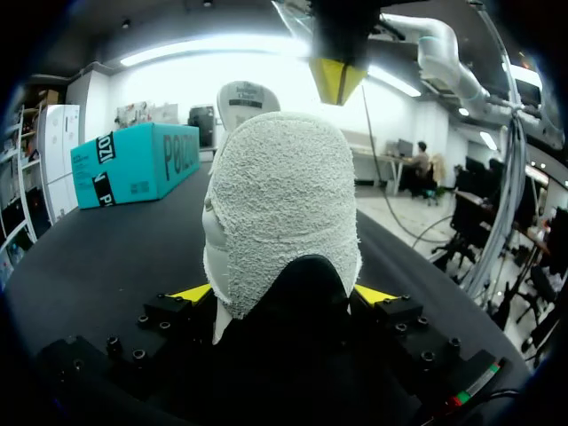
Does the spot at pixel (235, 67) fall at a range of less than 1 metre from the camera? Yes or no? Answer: no
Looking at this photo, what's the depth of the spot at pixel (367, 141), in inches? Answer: 134.0 inches
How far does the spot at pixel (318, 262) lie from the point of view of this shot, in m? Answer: 0.068 metres
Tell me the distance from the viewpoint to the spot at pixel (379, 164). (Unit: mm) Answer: 3558 millimetres
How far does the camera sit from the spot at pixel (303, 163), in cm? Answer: 6.6 centimetres
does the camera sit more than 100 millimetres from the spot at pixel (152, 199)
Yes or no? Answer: yes
